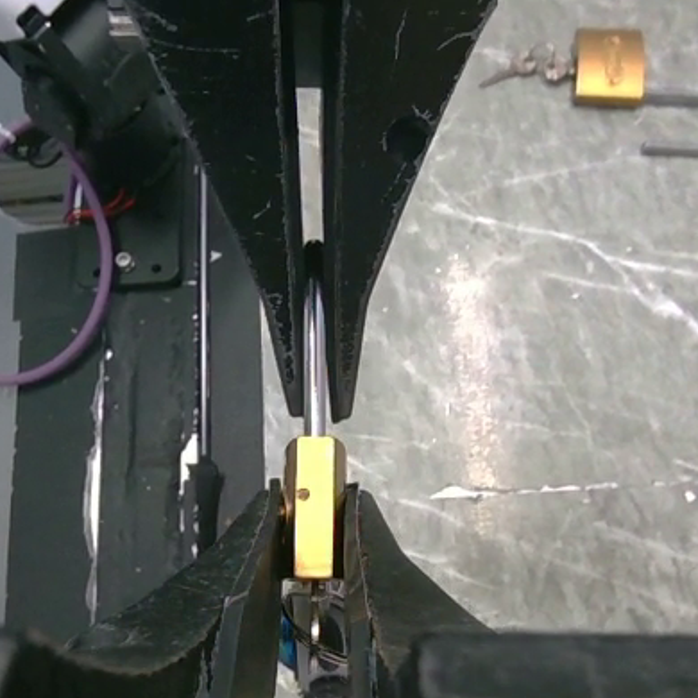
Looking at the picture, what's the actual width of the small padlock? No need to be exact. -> 5 centimeters.
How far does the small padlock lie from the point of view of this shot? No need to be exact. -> 48 centimeters.
